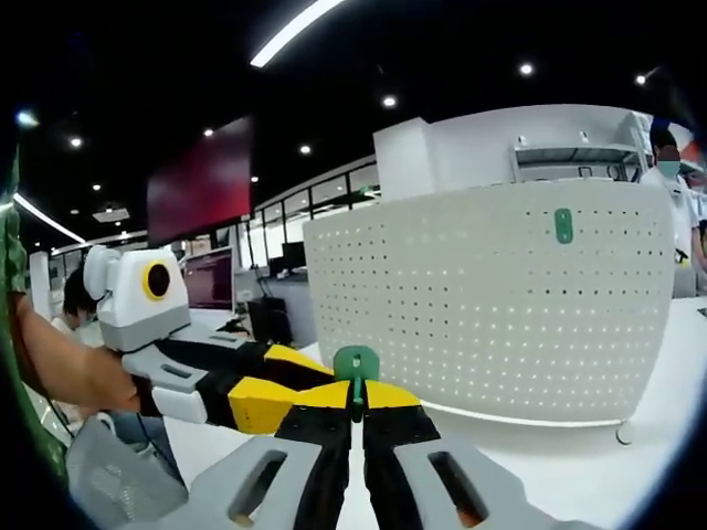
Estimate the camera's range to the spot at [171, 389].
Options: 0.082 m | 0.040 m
0.082 m

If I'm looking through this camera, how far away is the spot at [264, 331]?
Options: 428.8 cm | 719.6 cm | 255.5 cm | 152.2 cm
255.5 cm

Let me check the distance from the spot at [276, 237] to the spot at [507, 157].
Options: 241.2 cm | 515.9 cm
515.9 cm

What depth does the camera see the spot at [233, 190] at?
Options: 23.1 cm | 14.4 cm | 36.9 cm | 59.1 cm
59.1 cm

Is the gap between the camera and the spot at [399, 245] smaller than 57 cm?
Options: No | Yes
Yes

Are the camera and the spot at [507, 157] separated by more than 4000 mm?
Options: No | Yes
No

